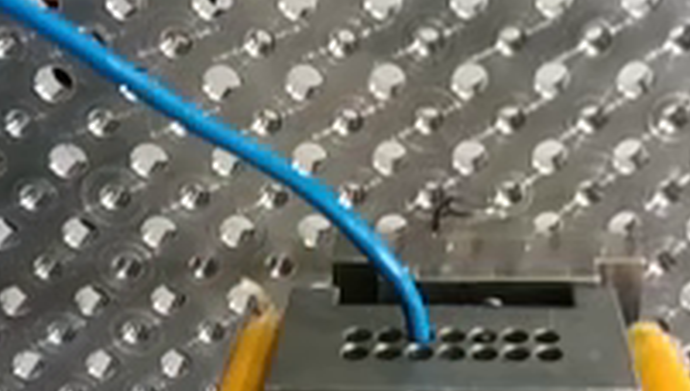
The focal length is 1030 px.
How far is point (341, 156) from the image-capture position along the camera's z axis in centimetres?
26.0

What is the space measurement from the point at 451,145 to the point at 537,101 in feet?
0.08

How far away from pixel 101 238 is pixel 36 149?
0.03m

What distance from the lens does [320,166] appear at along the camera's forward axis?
26.2cm

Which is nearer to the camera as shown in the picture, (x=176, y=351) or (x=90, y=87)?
(x=90, y=87)

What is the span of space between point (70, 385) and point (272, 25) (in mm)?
122

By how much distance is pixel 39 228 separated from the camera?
27.6 centimetres

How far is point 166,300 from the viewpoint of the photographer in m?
0.28

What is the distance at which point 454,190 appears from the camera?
10.28 inches

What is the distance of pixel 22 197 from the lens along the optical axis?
10.77 inches

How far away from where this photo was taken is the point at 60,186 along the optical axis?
10.65 inches

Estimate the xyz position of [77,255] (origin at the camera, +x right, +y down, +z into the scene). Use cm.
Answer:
(-7.0, 1.6, 27.8)

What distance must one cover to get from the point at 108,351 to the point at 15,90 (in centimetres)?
7.6

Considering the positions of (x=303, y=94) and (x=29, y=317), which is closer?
(x=303, y=94)

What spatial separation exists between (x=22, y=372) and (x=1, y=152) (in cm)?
6.6

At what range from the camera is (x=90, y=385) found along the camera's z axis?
11.61 inches

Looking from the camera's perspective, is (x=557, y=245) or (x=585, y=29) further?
(x=557, y=245)

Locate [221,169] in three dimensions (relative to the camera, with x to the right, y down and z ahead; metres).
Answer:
(-0.031, -0.006, 0.265)

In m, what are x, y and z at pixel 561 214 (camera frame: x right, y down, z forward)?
(0.055, 0.005, 0.261)

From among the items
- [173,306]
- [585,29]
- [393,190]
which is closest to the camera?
[585,29]

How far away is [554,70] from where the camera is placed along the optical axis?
0.25m

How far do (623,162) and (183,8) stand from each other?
0.11 m

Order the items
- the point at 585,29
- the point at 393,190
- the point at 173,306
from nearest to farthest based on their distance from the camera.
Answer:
the point at 585,29 < the point at 393,190 < the point at 173,306
